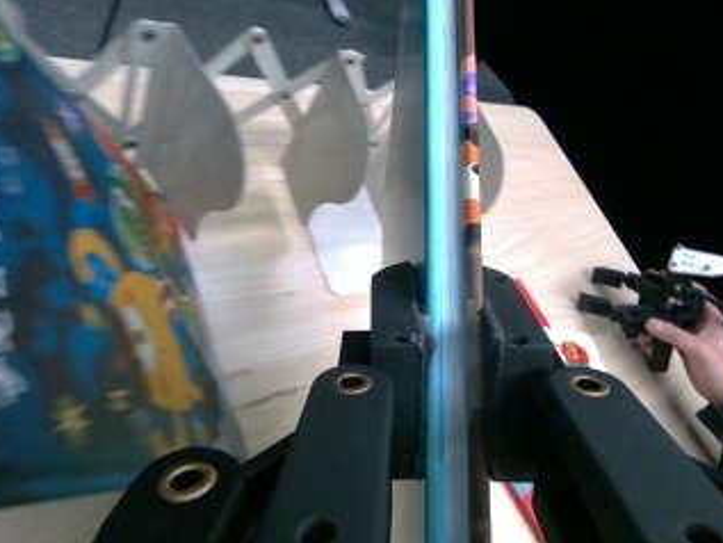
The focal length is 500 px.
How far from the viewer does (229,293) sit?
40.8 centimetres

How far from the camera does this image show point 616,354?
0.607 meters

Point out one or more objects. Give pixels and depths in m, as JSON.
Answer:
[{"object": "counter", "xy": [288, 329], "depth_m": 0.416}]

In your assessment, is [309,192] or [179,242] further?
[309,192]

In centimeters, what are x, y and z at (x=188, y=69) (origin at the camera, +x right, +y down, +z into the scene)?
(-10.3, -12.0, 30.1)

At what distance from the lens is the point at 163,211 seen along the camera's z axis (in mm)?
393

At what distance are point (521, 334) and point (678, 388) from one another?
695 millimetres

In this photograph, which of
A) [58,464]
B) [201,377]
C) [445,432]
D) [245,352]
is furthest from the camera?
[245,352]

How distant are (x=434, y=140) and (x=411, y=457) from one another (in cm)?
5.9

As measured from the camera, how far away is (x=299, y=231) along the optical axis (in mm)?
474

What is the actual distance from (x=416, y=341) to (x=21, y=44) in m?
0.281

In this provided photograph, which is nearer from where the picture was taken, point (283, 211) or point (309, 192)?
point (309, 192)

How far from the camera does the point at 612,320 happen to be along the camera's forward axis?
0.636 meters

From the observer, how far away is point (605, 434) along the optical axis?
0.059m

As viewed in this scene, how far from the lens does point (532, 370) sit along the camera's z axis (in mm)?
75

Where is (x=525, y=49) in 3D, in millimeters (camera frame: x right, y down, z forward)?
(594, -804, 1746)

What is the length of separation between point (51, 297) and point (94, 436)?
5.4 centimetres

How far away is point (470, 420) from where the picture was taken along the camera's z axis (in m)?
0.080
